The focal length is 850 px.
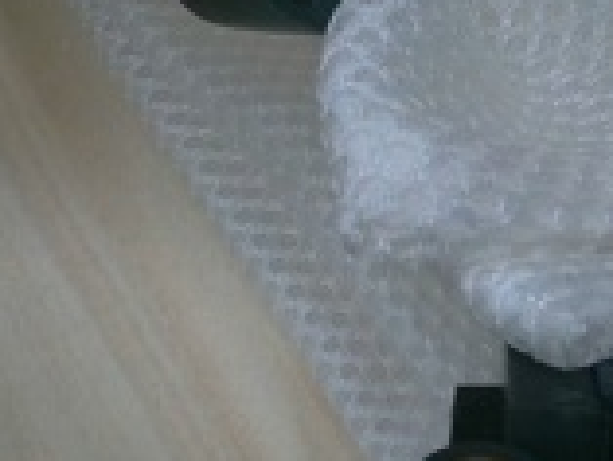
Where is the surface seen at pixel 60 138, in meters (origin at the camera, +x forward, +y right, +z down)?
(0.155, -0.039, -0.015)

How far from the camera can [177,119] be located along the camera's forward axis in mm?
146

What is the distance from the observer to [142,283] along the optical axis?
144 millimetres

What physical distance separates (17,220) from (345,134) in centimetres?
8.4

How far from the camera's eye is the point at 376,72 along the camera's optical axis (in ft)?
0.28

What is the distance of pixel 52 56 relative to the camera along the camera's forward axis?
6.25 inches

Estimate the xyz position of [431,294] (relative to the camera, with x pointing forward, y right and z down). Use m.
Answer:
(0.110, 0.016, 0.008)

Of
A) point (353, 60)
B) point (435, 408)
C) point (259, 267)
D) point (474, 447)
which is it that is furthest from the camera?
point (259, 267)

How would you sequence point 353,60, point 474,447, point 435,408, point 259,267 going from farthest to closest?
point 259,267
point 435,408
point 353,60
point 474,447

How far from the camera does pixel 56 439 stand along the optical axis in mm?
142

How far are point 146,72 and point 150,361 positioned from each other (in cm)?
4.8

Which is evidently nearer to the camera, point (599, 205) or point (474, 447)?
point (474, 447)

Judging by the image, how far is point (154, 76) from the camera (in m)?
0.15

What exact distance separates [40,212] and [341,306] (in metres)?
0.06

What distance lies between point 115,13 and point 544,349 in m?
0.11

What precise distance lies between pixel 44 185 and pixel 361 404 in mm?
68

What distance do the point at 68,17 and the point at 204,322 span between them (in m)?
0.06

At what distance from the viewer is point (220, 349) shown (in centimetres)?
13.8

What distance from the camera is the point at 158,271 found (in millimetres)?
144

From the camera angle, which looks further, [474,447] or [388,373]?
[388,373]

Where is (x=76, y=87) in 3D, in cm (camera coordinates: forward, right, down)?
(15.6, -3.7, -2.4)

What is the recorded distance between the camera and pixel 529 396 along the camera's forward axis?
7.0cm

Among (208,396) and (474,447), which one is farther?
(208,396)
